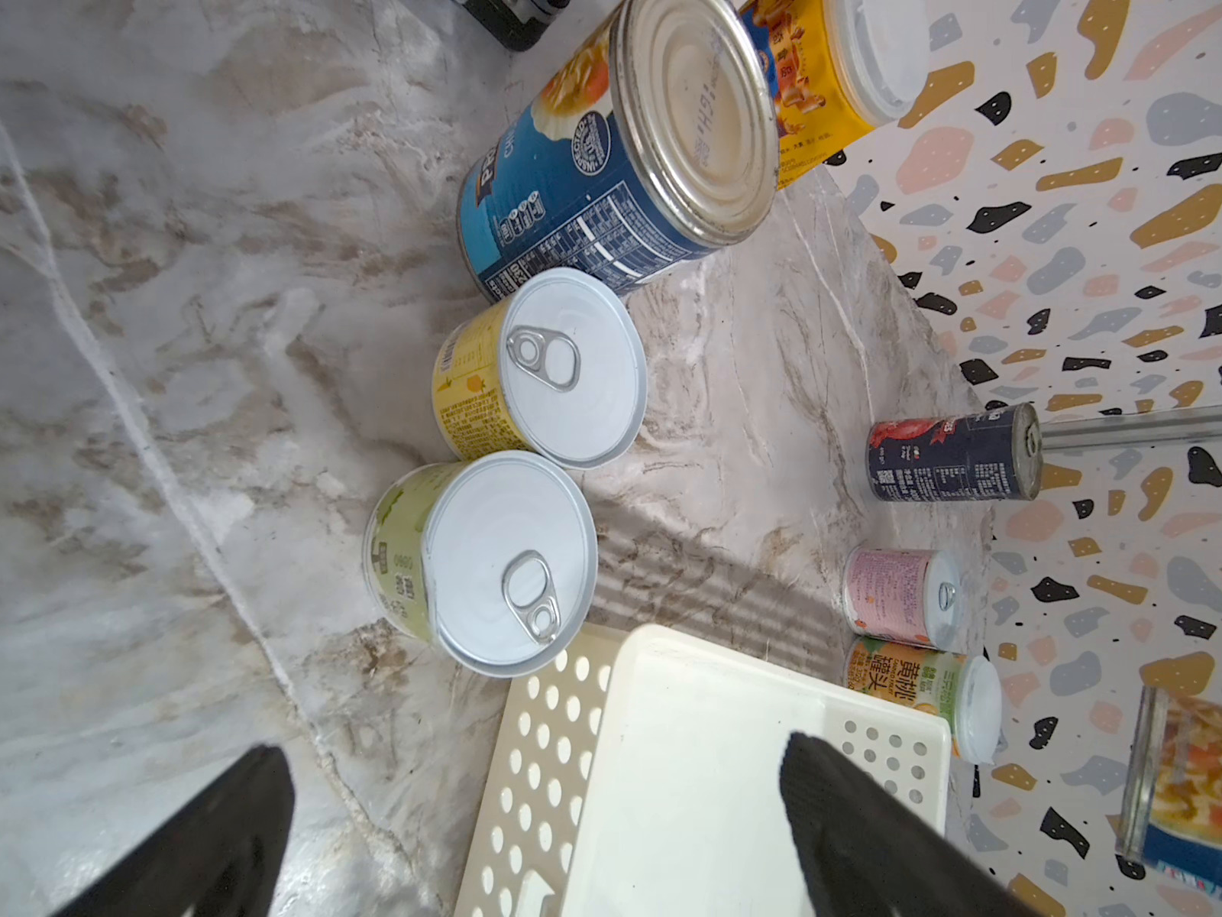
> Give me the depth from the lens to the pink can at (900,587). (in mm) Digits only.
413
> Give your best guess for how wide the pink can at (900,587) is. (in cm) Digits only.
9.8
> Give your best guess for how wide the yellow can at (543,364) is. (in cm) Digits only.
9.0
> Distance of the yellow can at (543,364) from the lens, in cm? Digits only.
19.4
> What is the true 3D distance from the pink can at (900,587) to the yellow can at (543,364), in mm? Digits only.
382
